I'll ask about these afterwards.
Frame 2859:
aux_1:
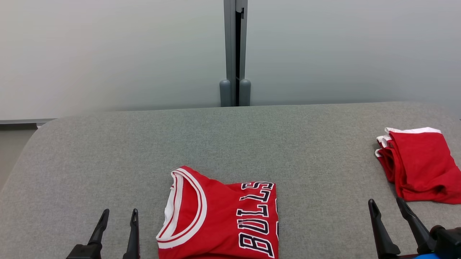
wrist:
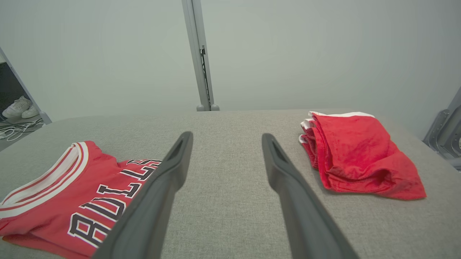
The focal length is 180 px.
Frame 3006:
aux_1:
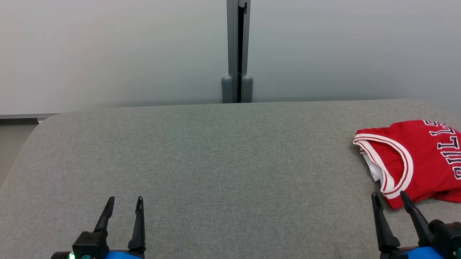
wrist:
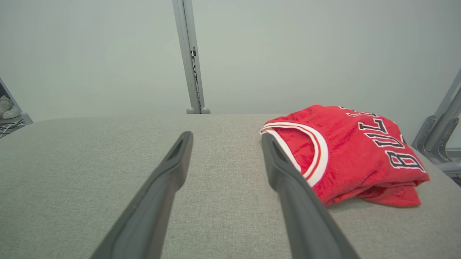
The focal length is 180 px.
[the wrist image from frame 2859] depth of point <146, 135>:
16.7 inches
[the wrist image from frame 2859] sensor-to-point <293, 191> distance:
2.8 inches
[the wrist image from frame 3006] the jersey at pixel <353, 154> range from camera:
9.1 inches
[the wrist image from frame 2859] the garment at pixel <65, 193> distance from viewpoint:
9.7 inches
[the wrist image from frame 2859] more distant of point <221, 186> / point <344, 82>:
point <344, 82>
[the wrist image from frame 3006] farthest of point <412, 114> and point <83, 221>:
point <412, 114>
